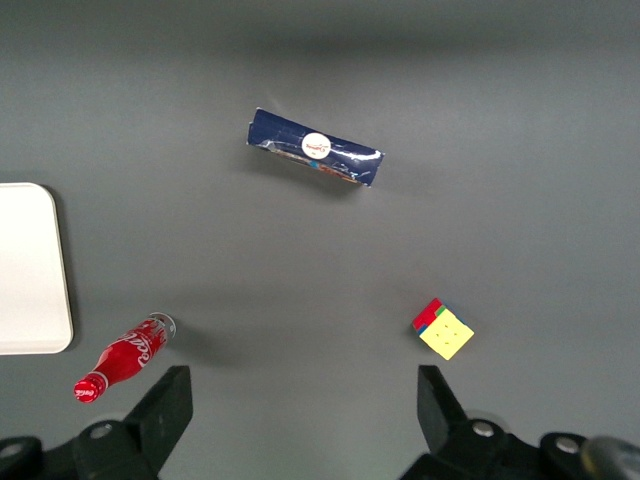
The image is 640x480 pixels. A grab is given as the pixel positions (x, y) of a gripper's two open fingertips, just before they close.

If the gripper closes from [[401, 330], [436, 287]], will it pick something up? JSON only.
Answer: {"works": false, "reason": "slips"}

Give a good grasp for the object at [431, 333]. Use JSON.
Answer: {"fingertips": [[421, 346], [458, 304]]}

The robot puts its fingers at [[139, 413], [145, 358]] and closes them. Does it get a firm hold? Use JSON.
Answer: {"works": false, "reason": "misses"}

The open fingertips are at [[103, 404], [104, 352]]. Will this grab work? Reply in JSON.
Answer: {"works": true}

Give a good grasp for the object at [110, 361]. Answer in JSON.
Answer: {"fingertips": [[89, 359], [119, 389]]}

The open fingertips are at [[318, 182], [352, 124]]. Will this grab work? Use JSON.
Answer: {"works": true}

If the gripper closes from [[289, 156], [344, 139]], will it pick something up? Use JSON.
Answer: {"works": false, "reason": "too_narrow"}

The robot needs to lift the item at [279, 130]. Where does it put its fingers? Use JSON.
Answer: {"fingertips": [[308, 169], [323, 125]]}

